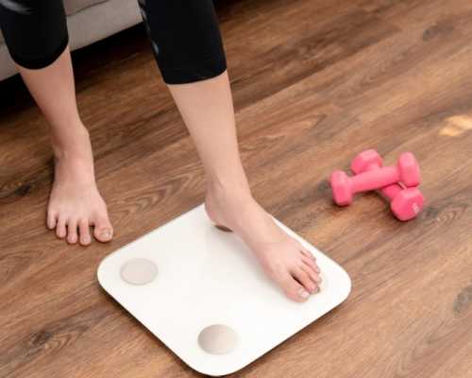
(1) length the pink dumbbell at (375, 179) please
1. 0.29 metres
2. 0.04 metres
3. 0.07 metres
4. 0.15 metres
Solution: 4
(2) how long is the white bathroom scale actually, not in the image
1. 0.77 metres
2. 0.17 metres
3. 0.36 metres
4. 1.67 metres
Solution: 3
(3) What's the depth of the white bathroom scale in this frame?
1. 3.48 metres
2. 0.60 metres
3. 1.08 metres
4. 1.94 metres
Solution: 4
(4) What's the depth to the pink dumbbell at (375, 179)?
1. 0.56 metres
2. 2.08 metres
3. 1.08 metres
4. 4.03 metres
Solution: 2
